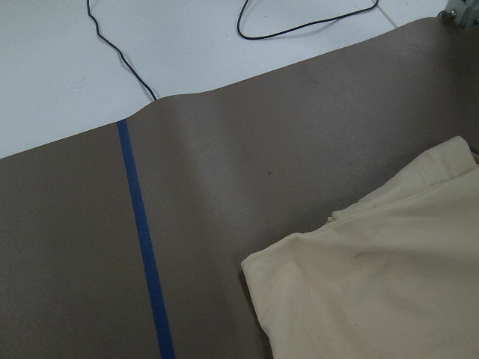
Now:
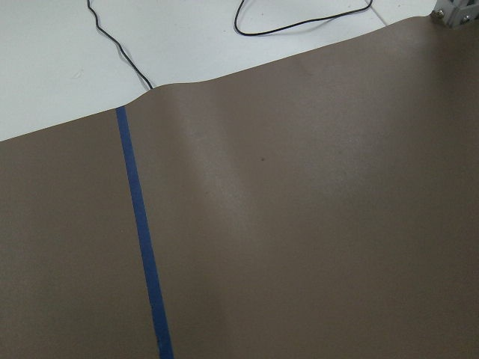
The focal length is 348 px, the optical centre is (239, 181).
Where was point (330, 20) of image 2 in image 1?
[336, 21]
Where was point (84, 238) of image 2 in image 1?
[87, 259]
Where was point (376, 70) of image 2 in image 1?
[386, 76]
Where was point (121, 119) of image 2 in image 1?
[123, 133]
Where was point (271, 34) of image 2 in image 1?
[275, 38]
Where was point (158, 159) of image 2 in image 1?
[161, 175]
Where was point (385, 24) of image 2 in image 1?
[393, 25]
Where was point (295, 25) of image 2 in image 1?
[299, 27]
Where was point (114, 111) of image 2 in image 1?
[116, 125]
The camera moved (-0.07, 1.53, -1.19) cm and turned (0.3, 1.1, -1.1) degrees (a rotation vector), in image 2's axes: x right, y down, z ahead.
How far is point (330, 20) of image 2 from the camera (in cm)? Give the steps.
Same point in image 1: (336, 21)
Lens distortion: small
Corrected for the turn = (336, 21) rotated by (-0.3, -1.1, 1.1) degrees = (332, 26)
Disparity in y = 26 - 20 = 6 px, too small to triangulate
Estimated depth ≈ 55.5 cm
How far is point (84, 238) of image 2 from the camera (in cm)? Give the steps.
Same point in image 1: (87, 259)
Lens distortion: small
Corrected for the turn = (87, 259) rotated by (-0.3, -1.1, 1.1) degrees = (77, 259)
Disparity in y = 259 - 238 = 21 px
Pixels from centre = 259 - 181 = 78 px
Depth = (focal length × move down - pixels from centre × move ahead) / disparity = (348 × 1.53 - 78 × (-1.19)) / 21 = (532.44 - (-92.82)) / 21 = 625.26 / 21 = 29.8 cm
